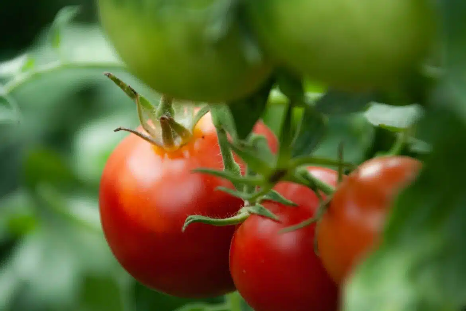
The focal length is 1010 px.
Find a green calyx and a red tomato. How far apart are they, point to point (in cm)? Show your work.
Green calyx: at (161, 119), depth ~ 39.6 cm
Red tomato: at (163, 211), depth ~ 39.7 cm
Difference across the image ~ 3.7 cm
Depth difference = 39.7 - 39.6 = 0.1 cm
Distance = sqrt(difference across the image**2 + depth difference**2) = sqrt(3.7**2 + 0.1**2) = 3.7 cm
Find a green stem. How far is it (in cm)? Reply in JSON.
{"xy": [54, 69], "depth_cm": 47.4}
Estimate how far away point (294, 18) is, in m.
0.264
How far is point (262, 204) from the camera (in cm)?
37.0
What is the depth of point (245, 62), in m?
0.273
